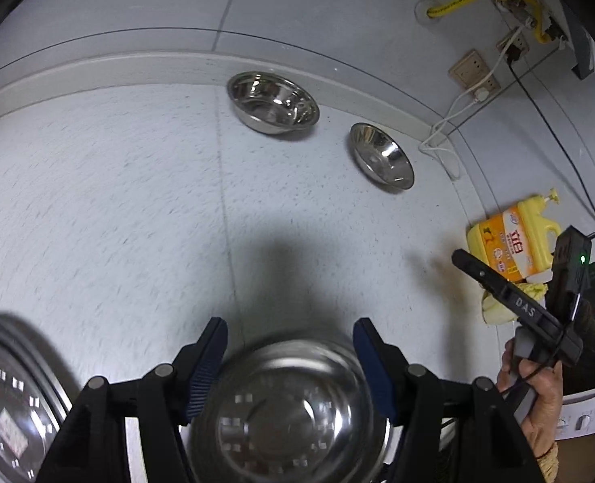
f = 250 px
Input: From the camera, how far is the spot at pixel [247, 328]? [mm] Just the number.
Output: 202
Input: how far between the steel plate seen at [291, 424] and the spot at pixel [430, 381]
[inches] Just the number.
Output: 6.7
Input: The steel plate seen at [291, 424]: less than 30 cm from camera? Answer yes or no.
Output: Yes.
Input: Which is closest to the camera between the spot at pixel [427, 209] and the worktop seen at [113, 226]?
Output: worktop seen at [113, 226]
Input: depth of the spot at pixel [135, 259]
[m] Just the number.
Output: 0.181
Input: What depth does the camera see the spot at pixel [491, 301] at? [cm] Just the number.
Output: 38.0
